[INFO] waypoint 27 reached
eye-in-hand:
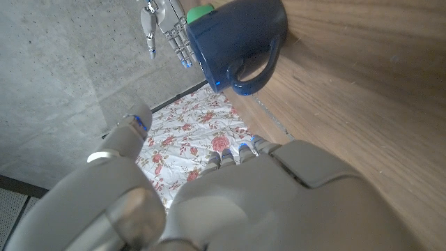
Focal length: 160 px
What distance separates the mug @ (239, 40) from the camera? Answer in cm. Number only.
16.9

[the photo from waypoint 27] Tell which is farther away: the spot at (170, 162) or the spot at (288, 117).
spot at (170, 162)

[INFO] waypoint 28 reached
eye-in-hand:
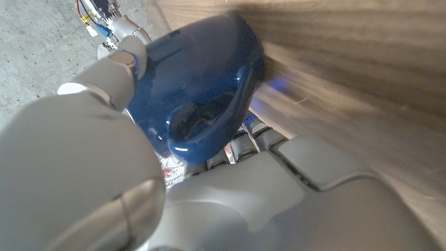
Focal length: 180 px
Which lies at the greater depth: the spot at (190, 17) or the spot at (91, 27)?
spot at (91, 27)

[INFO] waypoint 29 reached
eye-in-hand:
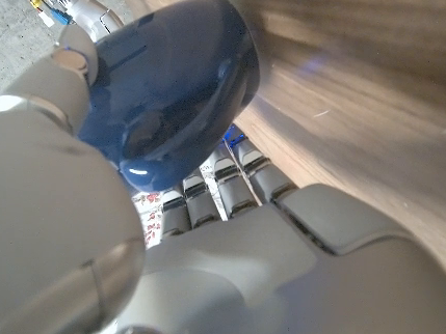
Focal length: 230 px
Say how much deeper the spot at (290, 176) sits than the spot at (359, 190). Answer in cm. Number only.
10.3

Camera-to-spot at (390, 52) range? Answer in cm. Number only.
8.4

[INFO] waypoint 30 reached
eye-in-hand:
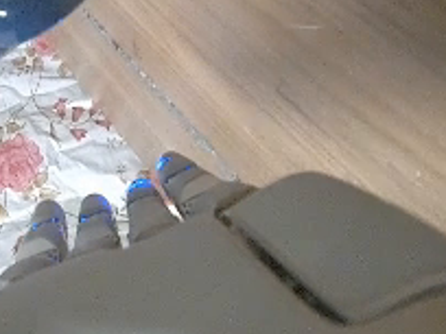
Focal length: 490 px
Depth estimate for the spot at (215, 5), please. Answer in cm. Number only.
22.1

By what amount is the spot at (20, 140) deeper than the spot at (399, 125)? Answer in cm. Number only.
47.6

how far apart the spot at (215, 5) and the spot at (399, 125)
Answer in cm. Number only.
8.7

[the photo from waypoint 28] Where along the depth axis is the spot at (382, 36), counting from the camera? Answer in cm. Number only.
7.1

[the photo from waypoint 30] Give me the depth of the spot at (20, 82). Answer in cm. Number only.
68.8

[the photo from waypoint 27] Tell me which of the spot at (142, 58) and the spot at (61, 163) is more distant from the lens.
spot at (61, 163)

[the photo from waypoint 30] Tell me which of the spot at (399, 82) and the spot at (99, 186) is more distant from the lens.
spot at (99, 186)

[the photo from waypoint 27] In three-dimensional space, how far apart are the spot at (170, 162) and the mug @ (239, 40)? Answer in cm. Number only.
67.2

